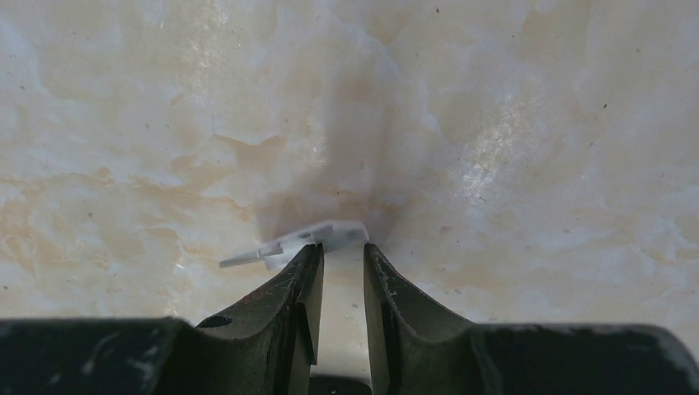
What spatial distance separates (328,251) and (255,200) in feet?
0.12

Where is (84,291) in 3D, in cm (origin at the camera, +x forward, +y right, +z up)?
(18.6, -14.0, -4.9)

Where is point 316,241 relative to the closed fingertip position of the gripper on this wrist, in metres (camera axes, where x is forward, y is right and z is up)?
(0.003, -0.010, 0.003)

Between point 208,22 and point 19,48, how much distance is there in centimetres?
7.7

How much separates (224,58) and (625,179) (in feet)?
0.48

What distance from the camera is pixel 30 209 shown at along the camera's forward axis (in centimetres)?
16.6

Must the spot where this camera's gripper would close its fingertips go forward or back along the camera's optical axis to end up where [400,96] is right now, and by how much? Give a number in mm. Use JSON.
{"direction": "back", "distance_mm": 27}

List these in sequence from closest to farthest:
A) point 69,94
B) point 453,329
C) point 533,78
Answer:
point 453,329 → point 533,78 → point 69,94

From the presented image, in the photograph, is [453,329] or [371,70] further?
[371,70]

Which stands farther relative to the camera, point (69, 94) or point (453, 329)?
point (69, 94)

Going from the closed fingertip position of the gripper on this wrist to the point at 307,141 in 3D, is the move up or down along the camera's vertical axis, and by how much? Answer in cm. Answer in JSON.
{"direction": "up", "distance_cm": 4.2}

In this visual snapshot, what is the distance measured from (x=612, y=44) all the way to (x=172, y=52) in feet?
0.47

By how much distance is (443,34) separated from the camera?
11.2 centimetres

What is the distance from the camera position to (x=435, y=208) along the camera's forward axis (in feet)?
0.45

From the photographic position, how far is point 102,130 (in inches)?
5.61

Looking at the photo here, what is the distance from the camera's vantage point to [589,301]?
14.8cm

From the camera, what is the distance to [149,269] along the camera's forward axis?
17.3 cm

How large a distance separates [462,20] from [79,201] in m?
0.17

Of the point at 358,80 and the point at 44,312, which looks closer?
the point at 358,80

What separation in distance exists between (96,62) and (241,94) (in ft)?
0.18

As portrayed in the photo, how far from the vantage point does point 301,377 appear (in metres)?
0.10

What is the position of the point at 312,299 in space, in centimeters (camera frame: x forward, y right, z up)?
(12.4, -1.3, -3.5)

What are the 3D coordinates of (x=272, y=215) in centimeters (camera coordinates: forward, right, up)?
(15.0, -3.2, -0.6)

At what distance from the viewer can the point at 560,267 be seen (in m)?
0.14

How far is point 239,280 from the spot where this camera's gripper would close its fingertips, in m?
0.05

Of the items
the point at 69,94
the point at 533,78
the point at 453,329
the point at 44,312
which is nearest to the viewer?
the point at 453,329

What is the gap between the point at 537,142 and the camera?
0.402 ft
